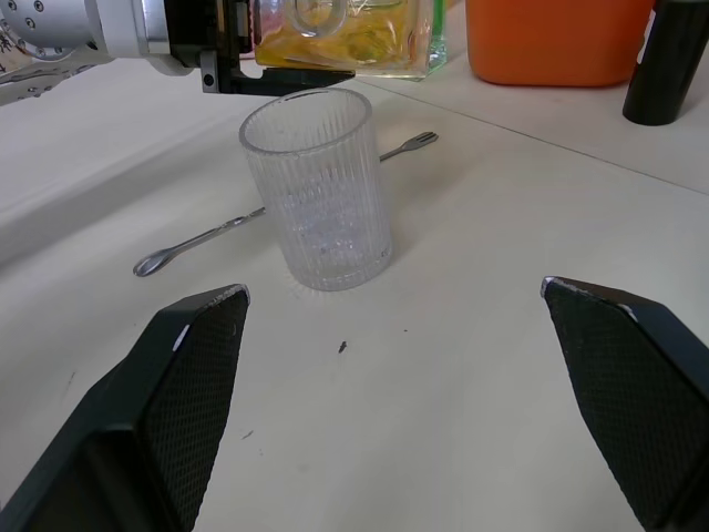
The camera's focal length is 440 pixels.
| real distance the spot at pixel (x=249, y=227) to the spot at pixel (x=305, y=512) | 19.4 centimeters |
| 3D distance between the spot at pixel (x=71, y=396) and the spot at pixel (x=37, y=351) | 5.0 centimeters |
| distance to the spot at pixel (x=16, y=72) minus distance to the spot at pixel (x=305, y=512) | 8.3 centimeters |
